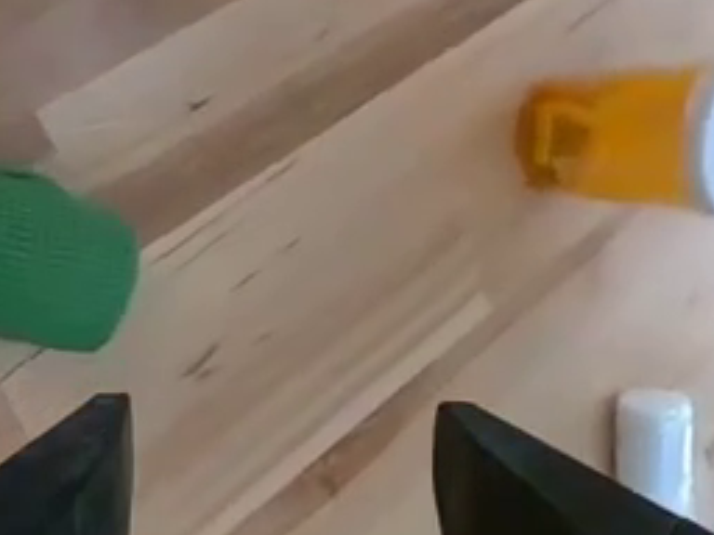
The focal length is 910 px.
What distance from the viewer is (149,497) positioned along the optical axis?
0.24 metres

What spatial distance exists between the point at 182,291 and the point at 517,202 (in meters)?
0.13

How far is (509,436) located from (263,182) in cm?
16.3

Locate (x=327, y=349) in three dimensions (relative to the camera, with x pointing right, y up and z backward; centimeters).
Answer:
(-1.0, -2.5, -27.4)

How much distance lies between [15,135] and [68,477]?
0.474ft

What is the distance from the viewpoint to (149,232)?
229 mm

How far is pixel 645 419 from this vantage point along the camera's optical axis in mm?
360

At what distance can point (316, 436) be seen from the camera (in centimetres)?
27.6

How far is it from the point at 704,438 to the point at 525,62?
0.20 meters

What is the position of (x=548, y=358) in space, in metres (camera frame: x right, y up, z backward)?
(0.067, -0.033, -0.341)

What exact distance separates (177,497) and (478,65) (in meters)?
0.16

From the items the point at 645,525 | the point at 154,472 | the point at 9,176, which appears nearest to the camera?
the point at 645,525

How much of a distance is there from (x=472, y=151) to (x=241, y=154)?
0.289 feet

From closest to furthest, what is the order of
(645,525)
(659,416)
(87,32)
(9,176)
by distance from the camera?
(645,525) → (9,176) → (87,32) → (659,416)

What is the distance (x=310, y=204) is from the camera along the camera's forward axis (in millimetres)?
261

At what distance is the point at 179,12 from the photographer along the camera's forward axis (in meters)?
0.23

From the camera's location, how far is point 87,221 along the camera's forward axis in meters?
0.20

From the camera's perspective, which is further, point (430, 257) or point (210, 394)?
point (430, 257)

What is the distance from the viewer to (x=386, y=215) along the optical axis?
0.28 metres

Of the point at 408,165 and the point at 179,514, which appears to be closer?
the point at 179,514

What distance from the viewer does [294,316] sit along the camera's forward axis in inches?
10.38

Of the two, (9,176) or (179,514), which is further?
(179,514)

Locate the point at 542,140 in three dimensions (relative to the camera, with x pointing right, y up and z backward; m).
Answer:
(0.059, 0.041, -0.310)
